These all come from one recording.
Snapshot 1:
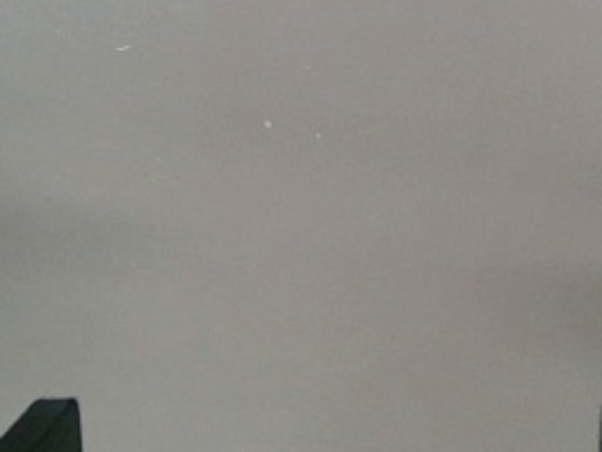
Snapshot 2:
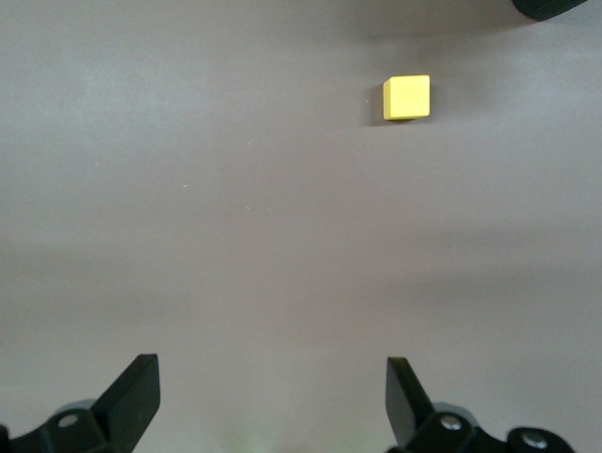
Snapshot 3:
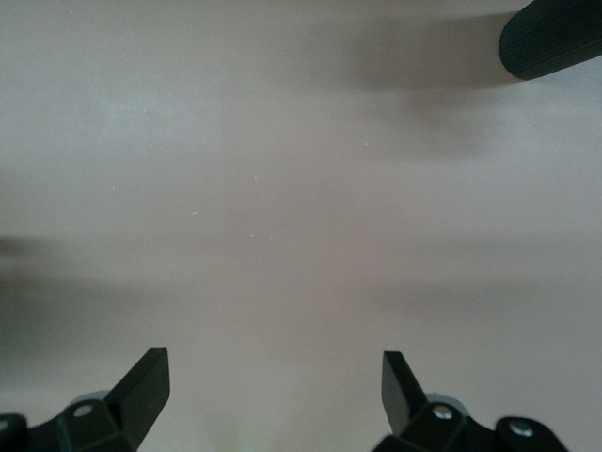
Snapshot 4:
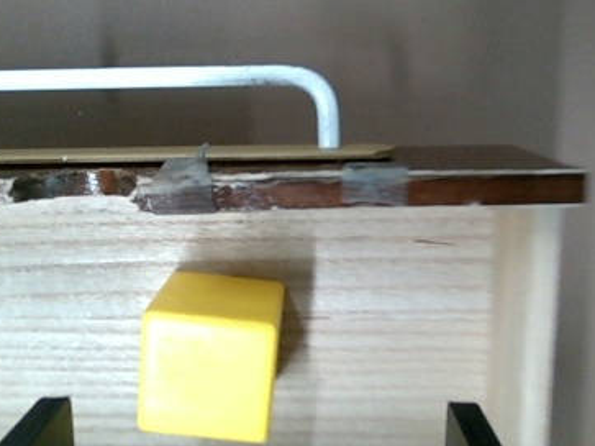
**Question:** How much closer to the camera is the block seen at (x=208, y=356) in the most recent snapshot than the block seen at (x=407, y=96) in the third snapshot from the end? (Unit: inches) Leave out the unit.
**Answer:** 9.8

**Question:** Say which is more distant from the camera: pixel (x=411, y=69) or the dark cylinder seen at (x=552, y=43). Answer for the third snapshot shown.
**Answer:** pixel (x=411, y=69)

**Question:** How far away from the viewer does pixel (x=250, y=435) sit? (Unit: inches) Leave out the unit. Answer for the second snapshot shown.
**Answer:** 25.4

